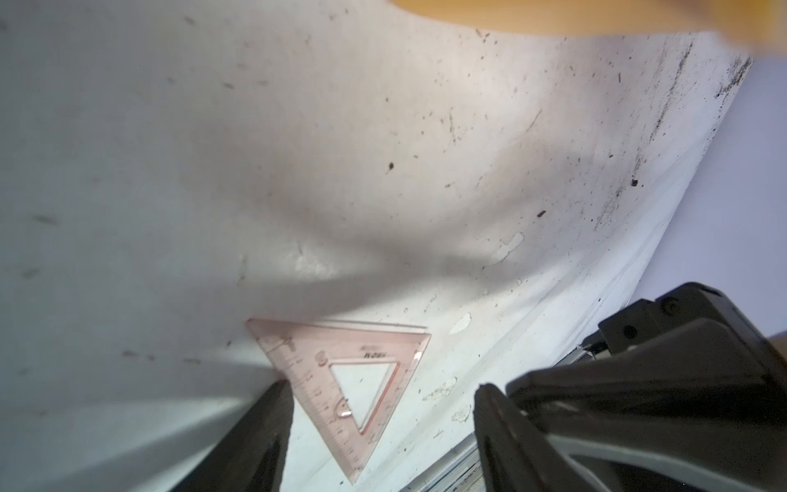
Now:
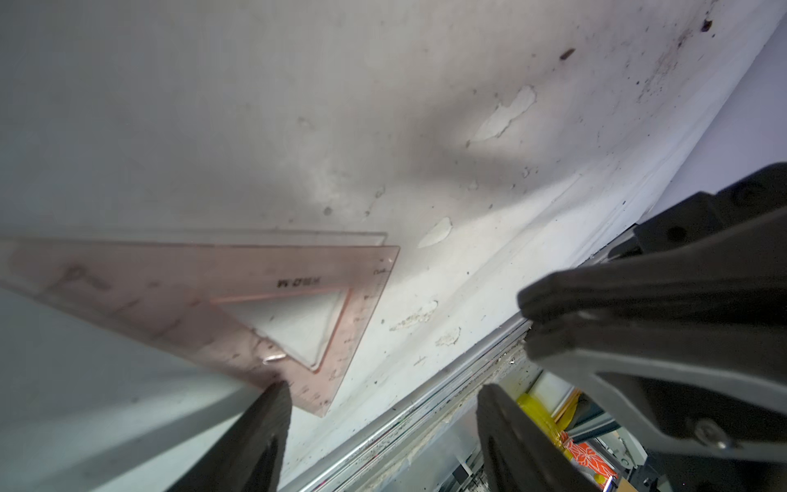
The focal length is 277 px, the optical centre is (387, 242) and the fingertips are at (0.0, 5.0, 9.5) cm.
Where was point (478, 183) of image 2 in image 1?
[488, 290]
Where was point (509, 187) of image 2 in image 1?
[508, 292]
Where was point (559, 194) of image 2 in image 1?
[544, 295]
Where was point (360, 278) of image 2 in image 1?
[406, 356]
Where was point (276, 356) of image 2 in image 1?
[345, 413]
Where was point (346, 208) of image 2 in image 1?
[415, 307]
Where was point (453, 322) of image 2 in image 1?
[466, 399]
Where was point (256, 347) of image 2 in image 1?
[338, 403]
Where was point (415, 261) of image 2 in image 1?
[445, 344]
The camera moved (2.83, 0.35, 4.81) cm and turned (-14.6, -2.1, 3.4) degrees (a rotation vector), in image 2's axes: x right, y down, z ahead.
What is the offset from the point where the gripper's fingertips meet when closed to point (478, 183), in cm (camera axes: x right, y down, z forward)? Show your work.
In image 1: (488, 290)
Lens distortion: small, but non-square pixels can throw off triangulation
Depth by eye ~ 11.1 cm
Right of the camera ~ 3.7 cm
Down from the camera ~ -2.2 cm
Offset = (right, down, depth) - fingertips = (3.7, -2.2, 11.1) - (0.0, 5.0, 9.5) = (3.7, -7.2, 1.6) cm
Between the fingers? no
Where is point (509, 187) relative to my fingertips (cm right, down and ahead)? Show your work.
In image 1: (508, 292)
Lens distortion: small, but non-square pixels can throw off triangulation
Depth by eye ~ 12.8 cm
Right of the camera ~ 5.7 cm
Down from the camera ~ -2.4 cm
Offset = (right, down, depth) - fingertips = (5.7, -2.4, 12.8) - (0.0, 5.0, 9.5) = (5.7, -7.4, 3.3) cm
Between the fingers? no
